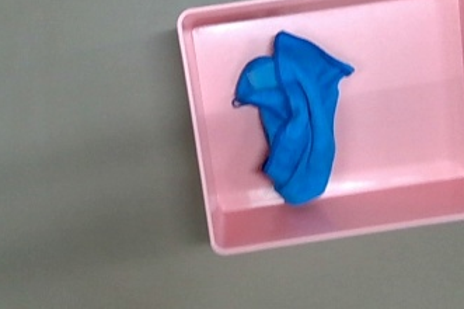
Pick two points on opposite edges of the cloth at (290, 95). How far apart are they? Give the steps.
True size ~ 15.9 cm
Endpoints: (272, 181), (303, 39)
Apparent size = sqrt((303 - 272)**2 + (181 - 39)**2) = 145 px
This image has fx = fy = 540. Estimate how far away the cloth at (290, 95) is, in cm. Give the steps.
Distance = focal length * true size / apparent size = 540 * 15.9 / 145 = 59.2 cm
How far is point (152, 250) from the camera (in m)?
0.642
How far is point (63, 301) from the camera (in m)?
0.652
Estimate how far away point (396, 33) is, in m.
0.601
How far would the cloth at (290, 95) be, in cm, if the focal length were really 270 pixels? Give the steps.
Distance = focal length * true size / apparent size = 270 * 15.9 / 145 = 29.6 cm
